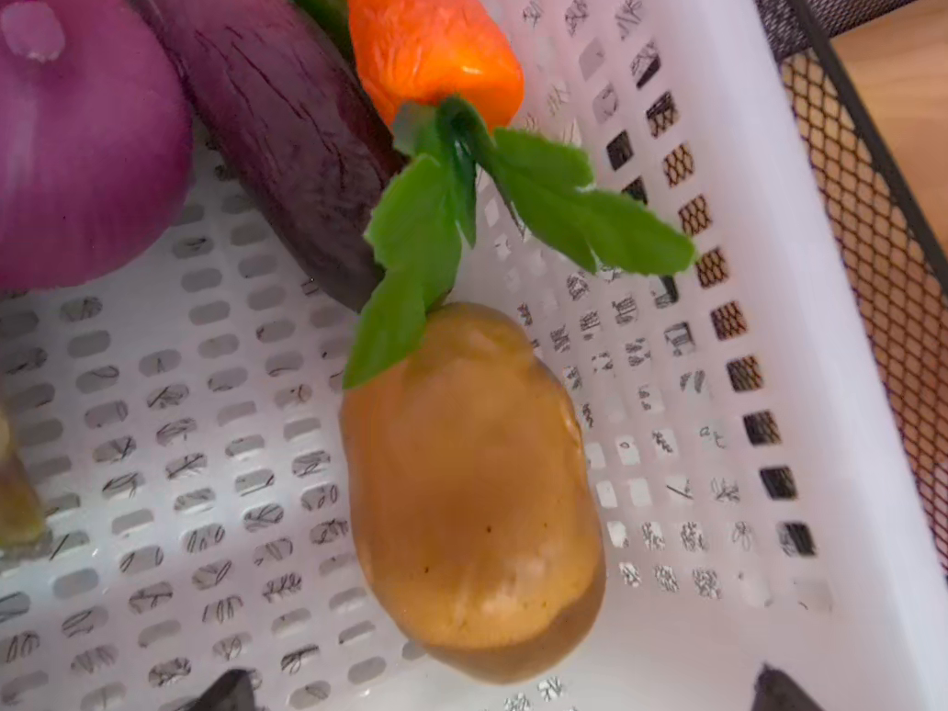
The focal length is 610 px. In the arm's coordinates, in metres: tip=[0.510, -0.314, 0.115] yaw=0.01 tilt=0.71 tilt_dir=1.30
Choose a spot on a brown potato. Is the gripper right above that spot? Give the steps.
Brown potato: at (474, 520)
Going straight down, the gripper lands at: (450, 638)
Offset right in the picture ≈ 0.003 m
Offset up in the picture ≈ 0.024 m
Picture right, in the arm's axes = (cos(yaw), sin(yaw)) = (cos(0.01), sin(0.01)) = (1.000, 0.010)
Picture up, in the arm's axes = (-sin(yaw), cos(yaw)) = (-0.010, 1.000)
Move = offset right · picture right + offset up · picture up = 0.003 · (1.000, 0.010) + 0.024 · (-0.010, 1.000) = (0.003, 0.024) m
Target = tip + move = (0.510, -0.314) + (0.003, 0.024) = (0.513, -0.290) m
Length of the move = √(0.003² + 0.024²) = 0.024 m
Lined up (within 0.02 m)? 0.024 ≥ 0.02, so no
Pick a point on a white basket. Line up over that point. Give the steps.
White basket: at (174, 366)
Going straight down, the gripper lands at: (450, 638)
Offset right in the picture ≈ -0.072 m
Offset up in the picture ≈ 0.063 m
Picture right, in the arm's axes = (cos(yaw), sin(yaw)) = (cos(0.01), sin(0.01)) = (1.000, 0.010)
Picture up, in the arm's axes = (-sin(yaw), cos(yaw)) = (-0.010, 1.000)
Move = offset right · picture right + offset up · picture up = -0.072 · (1.000, 0.010) + 0.063 · (-0.010, 1.000) = (-0.073, 0.062) m
Target = tip + move = (0.510, -0.314) + (-0.073, 0.062) = (0.437, -0.252) m
Length of the move = √((-0.073)² + 0.062²) = 0.096 m
Lined up to begin with (within 0.02 m)? 0.096 ≥ 0.02, so no
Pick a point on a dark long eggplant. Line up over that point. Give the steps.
Dark long eggplant: at (278, 95)
Going straight down, the gripper lands at: (450, 638)
Offset right in the picture ≈ -0.045 m
Offset up in the picture ≈ 0.118 m
Picture right, in the arm's axes = (cos(yaw), sin(yaw)) = (cos(0.01), sin(0.01)) = (1.000, 0.010)
Picture up, in the arm's axes = (-sin(yaw), cos(yaw)) = (-0.010, 1.000)
Move = offset right · picture right + offset up · picture up = -0.045 · (1.000, 0.010) + 0.118 · (-0.010, 1.000) = (-0.046, 0.118) m
Target = tip + move = (0.510, -0.314) + (-0.046, 0.118) = (0.464, -0.196) m
Length of the move = √((-0.046)² + 0.118²) = 0.127 m
Lined up to begin with (within 0.02 m)? 0.127 ≥ 0.02, so no
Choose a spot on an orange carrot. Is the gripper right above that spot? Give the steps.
Orange carrot: at (432, 50)
Going straight down, the gripper lands at: (450, 638)
Offset right in the picture ≈ -0.010 m
Offset up in the picture ≈ 0.119 m
Picture right, in the arm's axes = (cos(yaw), sin(yaw)) = (cos(0.01), sin(0.01)) = (1.000, 0.010)
Picture up, in the arm's axes = (-sin(yaw), cos(yaw)) = (-0.010, 1.000)
Move = offset right · picture right + offset up · picture up = -0.010 · (1.000, 0.010) + 0.119 · (-0.010, 1.000) = (-0.011, 0.119) m
Target = tip + move = (0.510, -0.314) + (-0.011, 0.119) = (0.499, -0.195) m
Length of the move = √((-0.011)² + 0.119²) = 0.120 m
Lined up (within 0.02 m)? 0.120 ≥ 0.02, so no
